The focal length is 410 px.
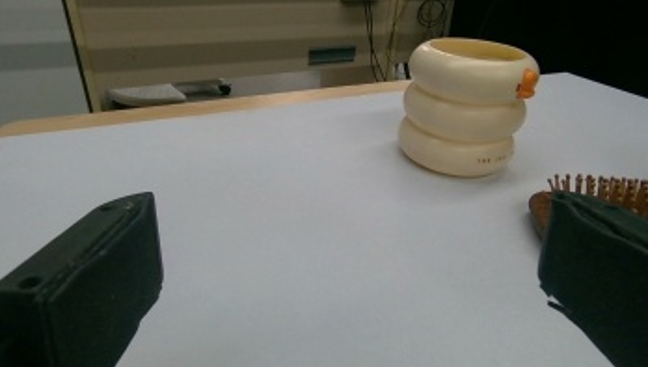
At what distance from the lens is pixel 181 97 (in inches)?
74.49

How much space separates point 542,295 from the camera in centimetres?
24.0

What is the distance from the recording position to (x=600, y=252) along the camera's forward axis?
3.00 inches

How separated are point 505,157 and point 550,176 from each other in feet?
0.17

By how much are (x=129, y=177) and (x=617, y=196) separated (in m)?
0.36

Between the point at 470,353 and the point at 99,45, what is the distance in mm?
1415

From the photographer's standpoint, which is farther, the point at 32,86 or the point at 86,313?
the point at 32,86

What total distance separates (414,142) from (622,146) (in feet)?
0.83

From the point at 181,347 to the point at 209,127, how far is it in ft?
0.85

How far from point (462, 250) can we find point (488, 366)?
0.09 m

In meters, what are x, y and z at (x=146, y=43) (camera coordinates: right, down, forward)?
(-0.591, -0.464, 1.312)

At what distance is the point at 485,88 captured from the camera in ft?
1.00

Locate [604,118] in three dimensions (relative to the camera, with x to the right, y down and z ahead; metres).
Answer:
(0.342, -0.080, 0.506)

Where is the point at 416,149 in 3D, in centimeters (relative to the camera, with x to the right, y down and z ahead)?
(8.0, -2.9, 35.6)

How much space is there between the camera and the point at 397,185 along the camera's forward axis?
338 millimetres

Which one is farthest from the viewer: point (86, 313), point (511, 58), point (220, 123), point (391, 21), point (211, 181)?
point (391, 21)

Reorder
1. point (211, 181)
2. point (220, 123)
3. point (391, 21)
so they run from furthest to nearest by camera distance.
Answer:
1. point (391, 21)
2. point (220, 123)
3. point (211, 181)

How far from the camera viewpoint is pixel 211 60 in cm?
143.9

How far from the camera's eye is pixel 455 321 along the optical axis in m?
0.22

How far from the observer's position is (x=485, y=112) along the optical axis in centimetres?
31.9

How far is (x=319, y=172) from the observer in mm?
348

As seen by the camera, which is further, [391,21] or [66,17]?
[391,21]

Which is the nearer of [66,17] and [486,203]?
[486,203]
